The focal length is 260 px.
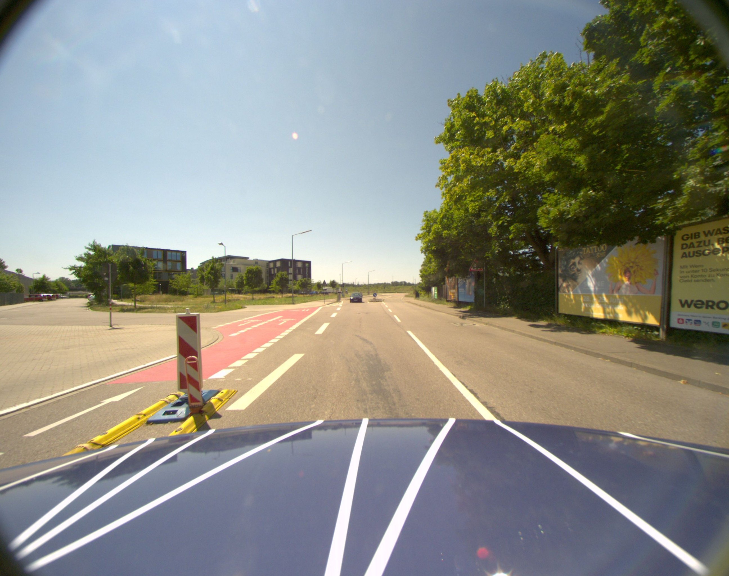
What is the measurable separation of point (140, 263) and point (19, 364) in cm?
2348

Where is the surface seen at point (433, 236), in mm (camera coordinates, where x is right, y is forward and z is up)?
(4043, 15357, 3271)

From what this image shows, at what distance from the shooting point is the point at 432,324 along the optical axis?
41.9 ft

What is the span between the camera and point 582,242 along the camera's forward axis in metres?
6.62

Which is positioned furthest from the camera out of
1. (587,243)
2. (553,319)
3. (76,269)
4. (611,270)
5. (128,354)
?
(76,269)

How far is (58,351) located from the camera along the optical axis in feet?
26.2

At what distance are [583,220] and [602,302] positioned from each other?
4.27 m

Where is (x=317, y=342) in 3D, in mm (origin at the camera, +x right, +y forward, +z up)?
(-1617, 8487, -1701)

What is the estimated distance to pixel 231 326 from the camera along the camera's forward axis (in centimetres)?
1327

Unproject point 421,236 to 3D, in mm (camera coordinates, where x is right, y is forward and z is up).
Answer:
(3215, 14845, 3169)

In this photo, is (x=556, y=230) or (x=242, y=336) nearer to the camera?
(x=556, y=230)

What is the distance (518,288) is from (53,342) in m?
20.0

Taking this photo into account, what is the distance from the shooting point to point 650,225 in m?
6.69

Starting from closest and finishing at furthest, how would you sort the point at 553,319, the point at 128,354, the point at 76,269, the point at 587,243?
the point at 587,243 → the point at 128,354 → the point at 553,319 → the point at 76,269

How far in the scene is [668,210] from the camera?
465 centimetres

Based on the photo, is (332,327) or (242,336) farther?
(332,327)

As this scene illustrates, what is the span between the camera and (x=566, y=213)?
644 cm

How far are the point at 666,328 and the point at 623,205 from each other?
3623 mm

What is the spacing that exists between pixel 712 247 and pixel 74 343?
747 inches

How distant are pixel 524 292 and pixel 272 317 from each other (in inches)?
586

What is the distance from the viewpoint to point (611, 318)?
27.0 ft

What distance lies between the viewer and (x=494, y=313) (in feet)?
48.1

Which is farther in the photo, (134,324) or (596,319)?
(134,324)
